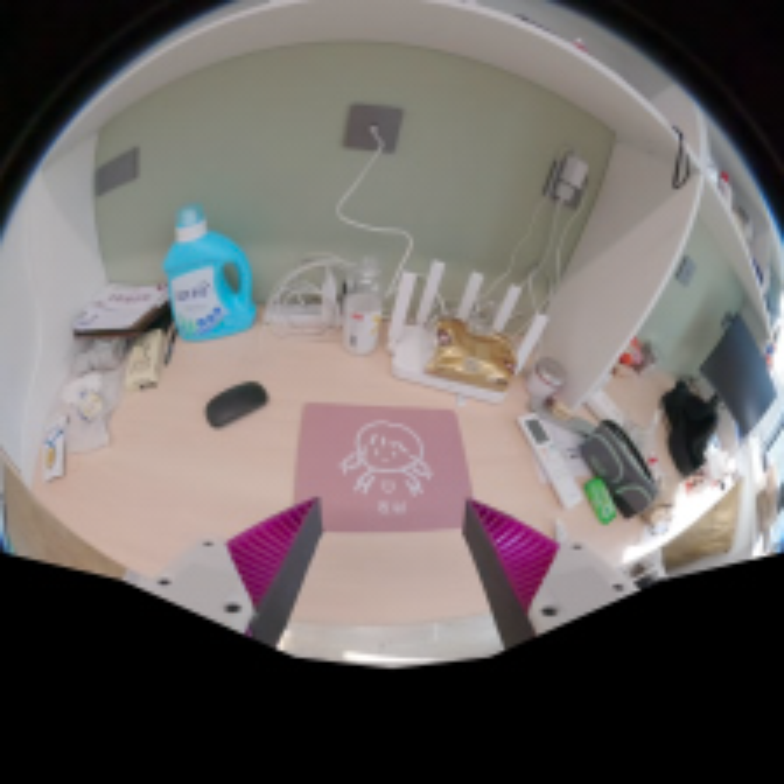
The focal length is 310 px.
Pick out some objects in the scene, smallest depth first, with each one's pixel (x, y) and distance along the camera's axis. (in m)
green packet: [596, 495], 0.439 m
pink mouse pad: [369, 467], 0.439 m
black computer mouse: [232, 404], 0.443 m
blue detergent bottle: [201, 302], 0.475 m
white remote control: [540, 442], 0.497 m
clear plastic bottle: [362, 302], 0.506 m
gold foil package: [463, 358], 0.517 m
white wifi router: [411, 348], 0.575 m

